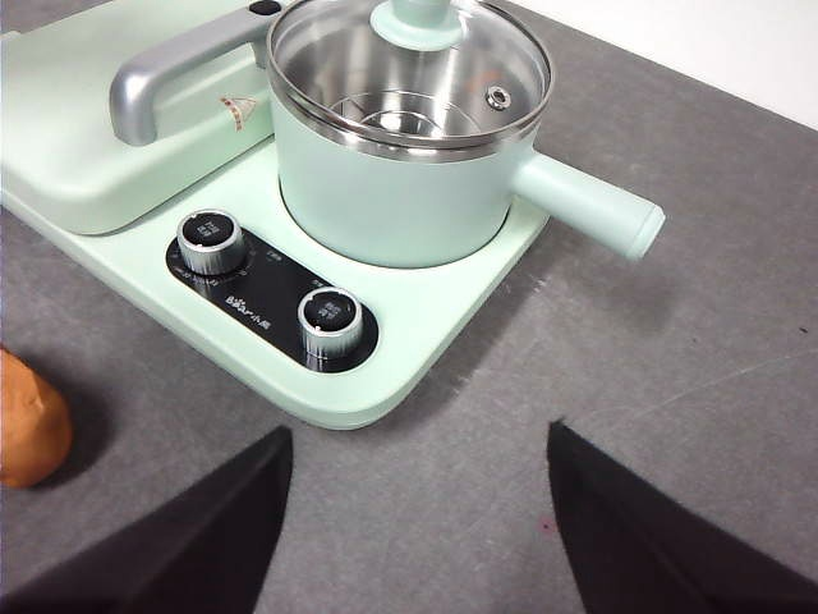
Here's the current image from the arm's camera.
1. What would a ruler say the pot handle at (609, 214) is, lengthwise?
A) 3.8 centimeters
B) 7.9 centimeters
B
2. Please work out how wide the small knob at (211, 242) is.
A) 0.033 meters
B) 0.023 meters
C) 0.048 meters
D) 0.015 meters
A
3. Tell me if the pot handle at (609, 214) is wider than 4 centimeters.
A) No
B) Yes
A
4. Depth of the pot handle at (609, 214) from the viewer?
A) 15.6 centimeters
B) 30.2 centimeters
B
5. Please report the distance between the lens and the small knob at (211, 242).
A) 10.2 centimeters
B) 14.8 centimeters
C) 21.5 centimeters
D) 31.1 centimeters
D
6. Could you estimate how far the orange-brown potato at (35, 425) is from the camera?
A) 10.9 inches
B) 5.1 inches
A
